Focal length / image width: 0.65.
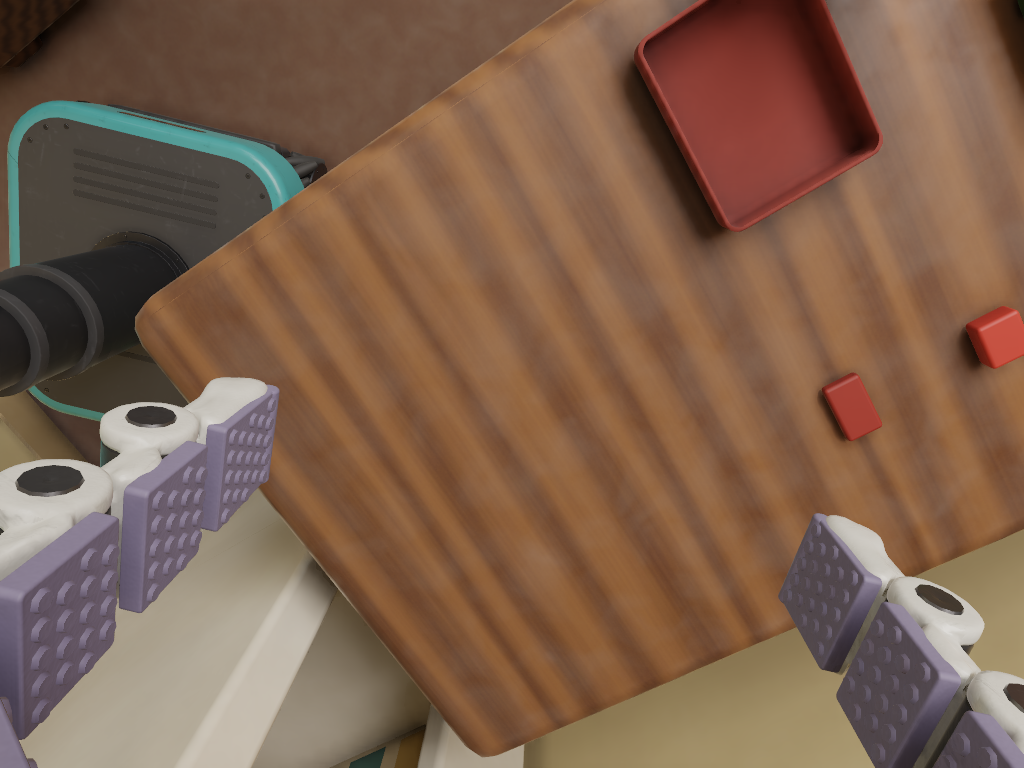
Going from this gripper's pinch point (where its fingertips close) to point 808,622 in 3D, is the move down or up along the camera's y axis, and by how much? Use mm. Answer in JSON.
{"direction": "down", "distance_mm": 25}

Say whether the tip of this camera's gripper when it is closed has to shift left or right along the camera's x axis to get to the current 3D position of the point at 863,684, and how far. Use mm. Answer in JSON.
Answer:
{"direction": "right", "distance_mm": 55}

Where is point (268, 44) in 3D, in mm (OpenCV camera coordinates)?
(-449, -626, 1245)

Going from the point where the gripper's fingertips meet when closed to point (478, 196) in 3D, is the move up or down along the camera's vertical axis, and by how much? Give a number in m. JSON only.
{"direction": "up", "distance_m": 0.160}

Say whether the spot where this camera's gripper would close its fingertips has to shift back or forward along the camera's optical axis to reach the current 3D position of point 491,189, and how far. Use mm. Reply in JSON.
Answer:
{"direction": "forward", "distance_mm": 340}

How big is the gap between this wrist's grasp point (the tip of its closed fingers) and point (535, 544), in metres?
0.450

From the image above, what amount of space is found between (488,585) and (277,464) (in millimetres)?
211

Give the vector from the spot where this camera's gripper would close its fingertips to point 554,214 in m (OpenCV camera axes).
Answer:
(0.025, -0.147, 0.343)

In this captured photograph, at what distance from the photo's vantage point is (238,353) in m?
0.540

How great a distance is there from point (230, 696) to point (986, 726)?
1.978ft

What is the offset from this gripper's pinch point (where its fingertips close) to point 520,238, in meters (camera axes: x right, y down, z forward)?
(0.001, -0.131, 0.350)

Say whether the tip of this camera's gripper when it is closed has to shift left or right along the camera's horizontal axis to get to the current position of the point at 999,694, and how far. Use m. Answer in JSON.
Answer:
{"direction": "right", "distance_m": 0.065}

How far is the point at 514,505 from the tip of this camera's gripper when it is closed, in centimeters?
43.1

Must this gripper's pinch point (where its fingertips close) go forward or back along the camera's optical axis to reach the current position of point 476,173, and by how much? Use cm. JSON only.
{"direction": "forward", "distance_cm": 33.6}

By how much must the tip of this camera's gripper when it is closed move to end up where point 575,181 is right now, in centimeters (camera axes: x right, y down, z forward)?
(4.0, -16.9, 33.4)

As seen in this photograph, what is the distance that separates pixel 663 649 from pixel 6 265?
152.1 centimetres

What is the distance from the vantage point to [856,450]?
537 millimetres

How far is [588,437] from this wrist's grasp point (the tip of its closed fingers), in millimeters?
404

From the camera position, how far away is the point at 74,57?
1272 millimetres

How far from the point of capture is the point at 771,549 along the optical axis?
22.49 inches
